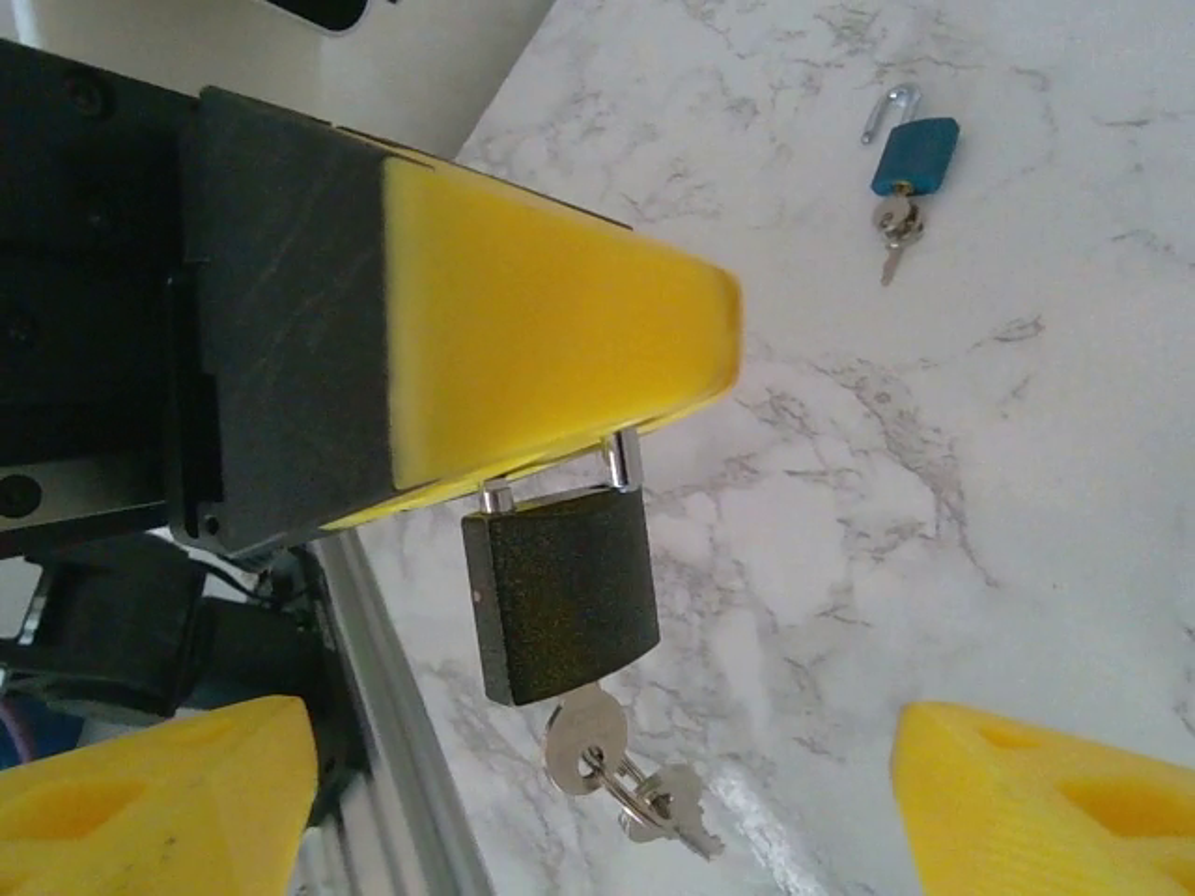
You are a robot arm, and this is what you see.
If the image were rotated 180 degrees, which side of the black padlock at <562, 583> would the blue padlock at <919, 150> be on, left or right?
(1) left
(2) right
(1) left
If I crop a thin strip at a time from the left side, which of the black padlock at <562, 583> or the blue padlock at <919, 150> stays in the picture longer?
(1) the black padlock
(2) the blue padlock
(2) the blue padlock
